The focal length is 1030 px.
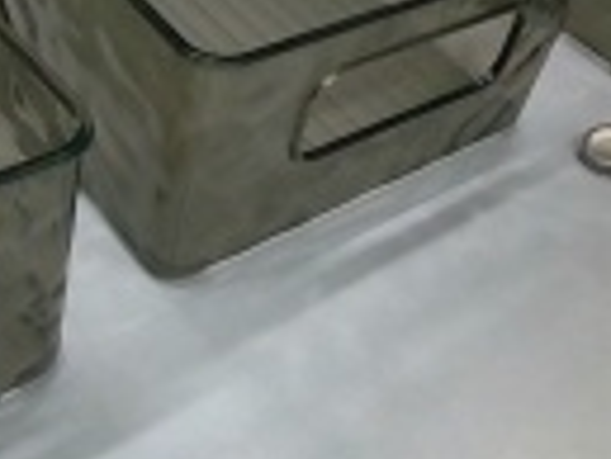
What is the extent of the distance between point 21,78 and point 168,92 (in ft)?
0.111

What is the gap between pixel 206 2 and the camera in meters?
0.363

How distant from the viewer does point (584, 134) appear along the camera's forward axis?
351 millimetres

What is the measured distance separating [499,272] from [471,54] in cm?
8.8

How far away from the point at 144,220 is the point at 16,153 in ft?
0.149

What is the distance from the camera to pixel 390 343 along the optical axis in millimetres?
277

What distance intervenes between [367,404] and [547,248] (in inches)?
3.45

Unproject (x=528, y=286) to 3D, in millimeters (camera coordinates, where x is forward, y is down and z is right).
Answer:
(302, 16, 64)

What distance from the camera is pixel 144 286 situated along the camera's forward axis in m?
0.273

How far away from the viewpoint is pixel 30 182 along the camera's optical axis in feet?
0.624

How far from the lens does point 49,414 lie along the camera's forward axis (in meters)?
0.241

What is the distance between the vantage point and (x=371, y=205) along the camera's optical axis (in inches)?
12.24

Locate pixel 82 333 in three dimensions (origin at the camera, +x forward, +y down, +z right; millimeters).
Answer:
(258, 26, -56)

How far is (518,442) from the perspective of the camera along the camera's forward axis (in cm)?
26.4

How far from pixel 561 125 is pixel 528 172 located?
3.2cm

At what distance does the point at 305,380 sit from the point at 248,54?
0.087 metres

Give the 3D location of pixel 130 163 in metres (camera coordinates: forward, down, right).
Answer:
(0.259, -0.017, -0.044)

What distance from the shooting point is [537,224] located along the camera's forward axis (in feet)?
1.053
